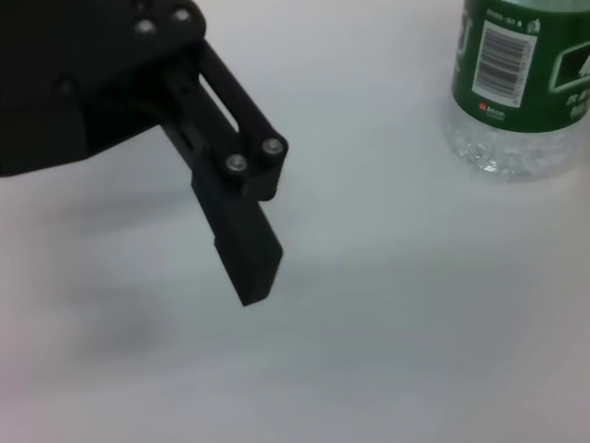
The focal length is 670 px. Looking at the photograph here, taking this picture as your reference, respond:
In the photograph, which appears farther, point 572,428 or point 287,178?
point 287,178

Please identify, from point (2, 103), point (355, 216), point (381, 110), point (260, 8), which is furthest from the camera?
point (260, 8)

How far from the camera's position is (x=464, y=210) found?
0.946ft

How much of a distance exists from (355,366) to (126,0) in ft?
0.466

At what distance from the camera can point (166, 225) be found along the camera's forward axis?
287mm

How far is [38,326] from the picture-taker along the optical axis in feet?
0.827

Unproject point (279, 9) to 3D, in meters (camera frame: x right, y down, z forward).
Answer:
(-0.009, -0.128, 0.411)

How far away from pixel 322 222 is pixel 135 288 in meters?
0.082

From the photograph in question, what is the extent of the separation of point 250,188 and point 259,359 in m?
0.102

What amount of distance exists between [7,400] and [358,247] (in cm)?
14.0

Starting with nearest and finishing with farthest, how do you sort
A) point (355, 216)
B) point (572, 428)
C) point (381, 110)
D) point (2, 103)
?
point (2, 103) < point (572, 428) < point (355, 216) < point (381, 110)

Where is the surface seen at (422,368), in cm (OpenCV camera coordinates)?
(4.5, 5.2, 23.5)

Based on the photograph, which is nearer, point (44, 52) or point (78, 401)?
point (44, 52)

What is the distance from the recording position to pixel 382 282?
262mm

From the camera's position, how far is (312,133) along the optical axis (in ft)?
1.077

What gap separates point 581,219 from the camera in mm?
283

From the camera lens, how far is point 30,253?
278 mm

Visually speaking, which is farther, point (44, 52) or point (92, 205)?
point (92, 205)

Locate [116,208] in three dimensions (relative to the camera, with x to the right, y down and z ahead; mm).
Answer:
(-77, -5, 295)

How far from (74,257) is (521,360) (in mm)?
178

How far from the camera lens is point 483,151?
0.296 meters

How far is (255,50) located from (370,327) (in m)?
0.196

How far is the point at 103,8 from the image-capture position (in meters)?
0.154
